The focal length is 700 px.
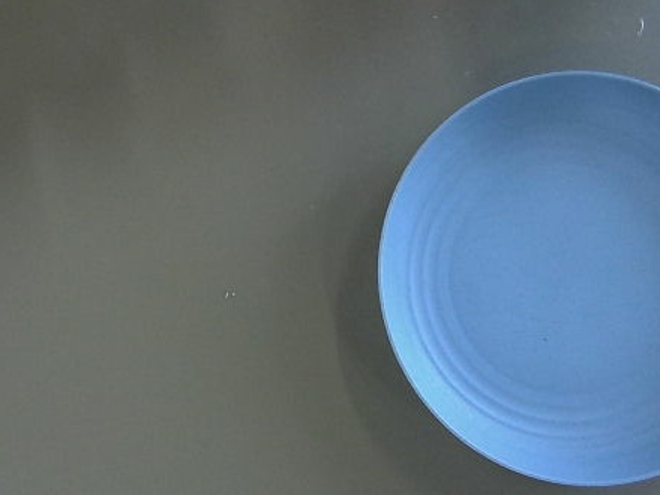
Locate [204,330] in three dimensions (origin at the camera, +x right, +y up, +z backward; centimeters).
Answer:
(-7.2, -4.8, -39.4)

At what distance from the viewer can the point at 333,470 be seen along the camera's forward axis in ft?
1.28

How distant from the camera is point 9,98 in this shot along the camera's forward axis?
0.40m

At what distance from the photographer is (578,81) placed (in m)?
0.41

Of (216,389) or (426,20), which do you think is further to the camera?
(426,20)

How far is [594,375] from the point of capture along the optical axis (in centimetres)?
40.7

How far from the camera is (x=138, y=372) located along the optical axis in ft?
1.27

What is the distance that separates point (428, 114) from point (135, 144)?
17.3 centimetres

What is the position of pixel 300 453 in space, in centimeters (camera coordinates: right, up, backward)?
(-1.7, -11.7, -39.1)

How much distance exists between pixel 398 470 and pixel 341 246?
0.430ft

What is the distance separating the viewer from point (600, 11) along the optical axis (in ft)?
1.43

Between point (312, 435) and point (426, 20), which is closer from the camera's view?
point (312, 435)

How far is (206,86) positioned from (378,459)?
238 mm

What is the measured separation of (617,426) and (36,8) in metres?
0.41

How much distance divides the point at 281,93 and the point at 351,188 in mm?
70

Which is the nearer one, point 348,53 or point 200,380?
point 200,380

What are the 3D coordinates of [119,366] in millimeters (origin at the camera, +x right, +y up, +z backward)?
(-120, -68, -387)

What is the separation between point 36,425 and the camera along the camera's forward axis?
1.244 ft

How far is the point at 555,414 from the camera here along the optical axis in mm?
401

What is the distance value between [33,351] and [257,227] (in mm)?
146

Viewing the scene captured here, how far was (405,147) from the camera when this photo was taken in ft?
1.37
